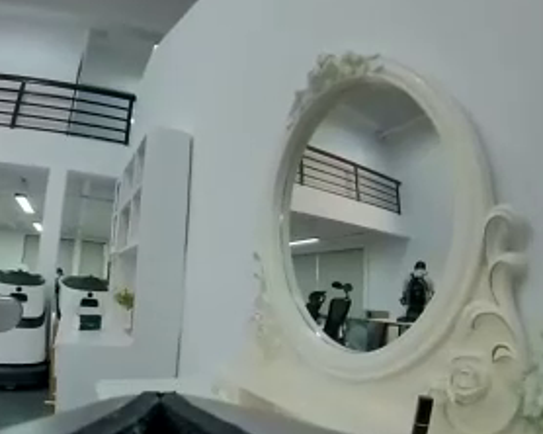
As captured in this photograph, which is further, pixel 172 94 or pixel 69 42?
pixel 69 42

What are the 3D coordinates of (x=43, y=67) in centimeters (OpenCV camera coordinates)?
(-297.3, -226.9, 310.0)

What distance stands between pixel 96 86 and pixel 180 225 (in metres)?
3.329

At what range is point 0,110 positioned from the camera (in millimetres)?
2529

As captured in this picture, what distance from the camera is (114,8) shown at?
11.933 feet

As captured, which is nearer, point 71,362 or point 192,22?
point 71,362

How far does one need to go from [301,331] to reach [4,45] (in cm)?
507.2

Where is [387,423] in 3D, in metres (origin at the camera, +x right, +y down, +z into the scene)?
(0.225, 0.339, 0.459)

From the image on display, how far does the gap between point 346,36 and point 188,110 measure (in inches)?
48.10

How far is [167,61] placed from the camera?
248.4 centimetres

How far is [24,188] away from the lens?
3.100m

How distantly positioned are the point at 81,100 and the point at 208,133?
2911 mm

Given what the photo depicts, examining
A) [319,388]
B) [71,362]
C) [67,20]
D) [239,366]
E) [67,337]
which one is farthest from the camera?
[67,20]

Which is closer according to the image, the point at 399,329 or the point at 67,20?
the point at 399,329

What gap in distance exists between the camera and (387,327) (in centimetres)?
56.2

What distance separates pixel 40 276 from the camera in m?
1.963

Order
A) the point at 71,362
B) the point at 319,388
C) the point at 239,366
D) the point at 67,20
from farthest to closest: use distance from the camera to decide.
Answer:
the point at 67,20
the point at 71,362
the point at 239,366
the point at 319,388

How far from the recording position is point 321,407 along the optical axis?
52.2 cm

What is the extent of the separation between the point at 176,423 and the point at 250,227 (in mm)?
932

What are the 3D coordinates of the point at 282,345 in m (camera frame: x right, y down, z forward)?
(0.040, 0.318, 0.723)

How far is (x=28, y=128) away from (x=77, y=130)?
619 millimetres

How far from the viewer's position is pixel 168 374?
124.4cm

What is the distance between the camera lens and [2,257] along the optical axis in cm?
395.9
